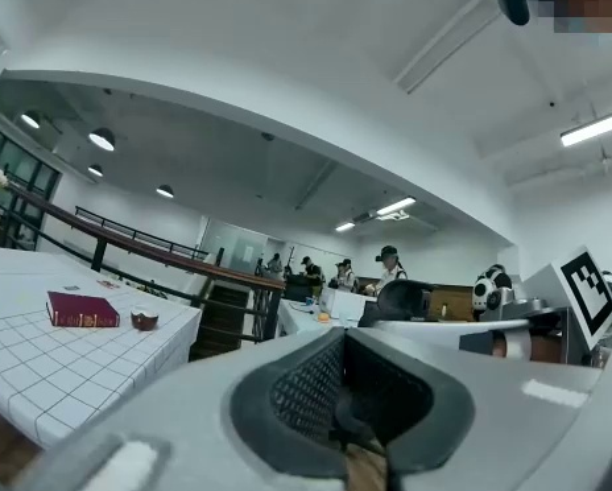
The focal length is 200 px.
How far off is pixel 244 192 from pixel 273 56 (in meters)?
4.633

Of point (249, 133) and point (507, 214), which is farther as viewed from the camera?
point (249, 133)

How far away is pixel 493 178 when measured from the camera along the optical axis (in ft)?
7.089

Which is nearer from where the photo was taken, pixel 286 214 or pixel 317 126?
pixel 317 126

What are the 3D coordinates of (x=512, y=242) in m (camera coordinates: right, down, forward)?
(3.115, 0.002, 2.082)

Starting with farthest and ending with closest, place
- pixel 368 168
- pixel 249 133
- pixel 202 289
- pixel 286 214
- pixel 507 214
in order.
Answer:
pixel 286 214
pixel 202 289
pixel 249 133
pixel 507 214
pixel 368 168

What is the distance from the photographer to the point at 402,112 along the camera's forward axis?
1792 millimetres

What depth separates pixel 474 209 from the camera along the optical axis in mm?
1892

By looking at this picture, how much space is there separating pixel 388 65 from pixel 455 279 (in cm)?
396.4

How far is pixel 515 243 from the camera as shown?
210.7cm

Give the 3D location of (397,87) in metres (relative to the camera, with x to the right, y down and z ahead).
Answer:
(1.019, -1.877, 1.790)

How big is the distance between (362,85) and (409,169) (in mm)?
1067

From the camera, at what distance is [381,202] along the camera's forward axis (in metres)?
4.855

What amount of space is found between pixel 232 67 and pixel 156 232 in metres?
5.863

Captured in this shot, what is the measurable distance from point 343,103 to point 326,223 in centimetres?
475.2

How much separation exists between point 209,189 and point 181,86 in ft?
15.802

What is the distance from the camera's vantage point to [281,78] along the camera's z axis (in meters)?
1.468

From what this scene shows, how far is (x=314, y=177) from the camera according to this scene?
15.343 ft

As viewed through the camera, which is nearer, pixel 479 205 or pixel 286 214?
pixel 479 205

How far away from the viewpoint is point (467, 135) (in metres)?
2.093

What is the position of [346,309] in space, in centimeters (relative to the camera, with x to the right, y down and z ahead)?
(35.3, 58.7, 175.2)

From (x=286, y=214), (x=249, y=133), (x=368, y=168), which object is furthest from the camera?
(x=286, y=214)

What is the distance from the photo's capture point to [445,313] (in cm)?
341.9
